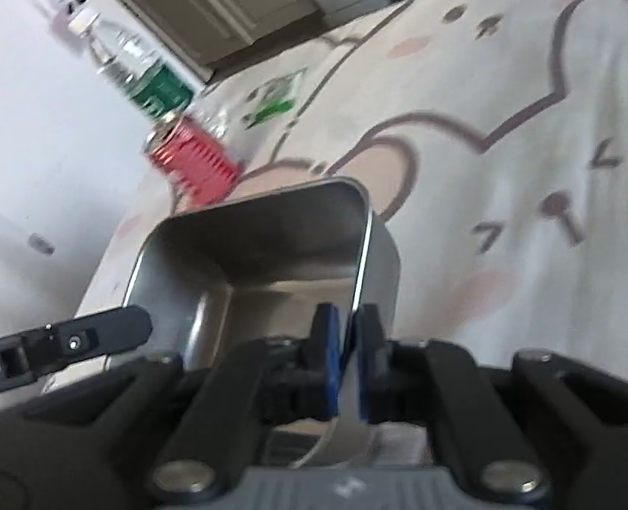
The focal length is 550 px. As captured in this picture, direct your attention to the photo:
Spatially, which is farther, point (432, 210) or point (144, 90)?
point (144, 90)

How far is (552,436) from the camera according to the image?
70mm

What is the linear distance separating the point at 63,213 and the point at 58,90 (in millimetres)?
268

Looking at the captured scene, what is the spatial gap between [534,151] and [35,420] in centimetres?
34.3

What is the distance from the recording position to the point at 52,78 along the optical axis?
3.485ft

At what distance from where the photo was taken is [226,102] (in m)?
0.705

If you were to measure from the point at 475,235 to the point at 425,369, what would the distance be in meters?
0.262

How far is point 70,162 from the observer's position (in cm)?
109.6

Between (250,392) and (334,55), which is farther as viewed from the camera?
(334,55)

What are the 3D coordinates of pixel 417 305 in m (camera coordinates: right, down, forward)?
(0.064, 0.032, 0.342)

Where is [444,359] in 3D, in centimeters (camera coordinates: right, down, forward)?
(2.2, 1.8, 9.3)

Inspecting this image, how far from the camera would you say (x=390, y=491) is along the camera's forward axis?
0.192 feet

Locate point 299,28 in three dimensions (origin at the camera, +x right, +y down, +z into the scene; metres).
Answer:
(-0.077, -1.088, 2.509)

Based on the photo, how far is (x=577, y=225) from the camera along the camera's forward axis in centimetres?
29.4

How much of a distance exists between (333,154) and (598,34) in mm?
251

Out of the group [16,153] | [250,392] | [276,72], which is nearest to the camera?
[250,392]

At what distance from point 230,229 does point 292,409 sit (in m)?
0.154

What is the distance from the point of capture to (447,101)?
427 millimetres

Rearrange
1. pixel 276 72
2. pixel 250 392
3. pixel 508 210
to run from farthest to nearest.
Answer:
pixel 276 72
pixel 508 210
pixel 250 392

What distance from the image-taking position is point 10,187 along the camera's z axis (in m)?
0.991

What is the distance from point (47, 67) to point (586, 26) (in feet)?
3.540

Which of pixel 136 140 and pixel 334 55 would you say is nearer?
pixel 334 55

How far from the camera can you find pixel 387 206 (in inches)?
16.14
